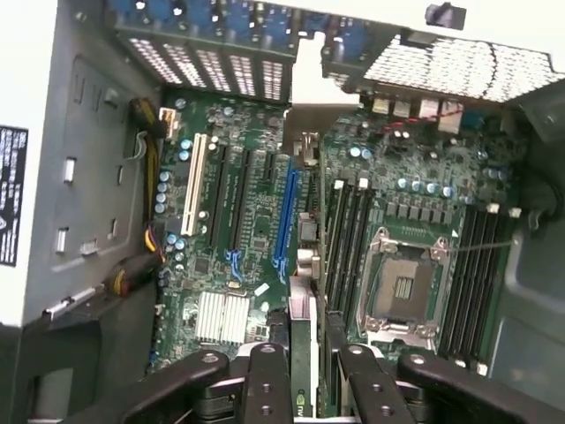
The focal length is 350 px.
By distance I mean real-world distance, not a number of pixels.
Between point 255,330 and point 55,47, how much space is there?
0.251m

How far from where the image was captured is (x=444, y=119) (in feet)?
0.907

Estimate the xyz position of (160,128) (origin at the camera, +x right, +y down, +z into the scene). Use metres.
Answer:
(-0.086, -0.062, 0.245)

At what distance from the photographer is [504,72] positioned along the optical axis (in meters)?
0.218

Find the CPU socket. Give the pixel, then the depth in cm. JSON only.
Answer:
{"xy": [402, 292], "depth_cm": 31.5}

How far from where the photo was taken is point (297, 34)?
0.193 meters

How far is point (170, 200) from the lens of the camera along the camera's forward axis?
30.2 centimetres

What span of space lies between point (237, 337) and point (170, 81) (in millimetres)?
225

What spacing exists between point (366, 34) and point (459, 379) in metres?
0.165

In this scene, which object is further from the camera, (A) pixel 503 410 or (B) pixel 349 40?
(B) pixel 349 40

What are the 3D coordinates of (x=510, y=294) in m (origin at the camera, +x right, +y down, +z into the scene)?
(0.206, 0.070, 0.308)

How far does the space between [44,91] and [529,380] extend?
37.7cm

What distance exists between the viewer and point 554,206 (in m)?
0.277

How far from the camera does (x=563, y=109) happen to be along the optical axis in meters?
0.227

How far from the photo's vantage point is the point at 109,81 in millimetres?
211

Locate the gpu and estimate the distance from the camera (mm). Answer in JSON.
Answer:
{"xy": [300, 322], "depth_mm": 132}

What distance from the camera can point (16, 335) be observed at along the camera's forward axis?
0.163 m

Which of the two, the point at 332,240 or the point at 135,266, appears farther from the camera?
the point at 332,240

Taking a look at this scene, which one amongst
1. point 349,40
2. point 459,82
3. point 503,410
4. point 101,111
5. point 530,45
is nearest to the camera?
point 503,410
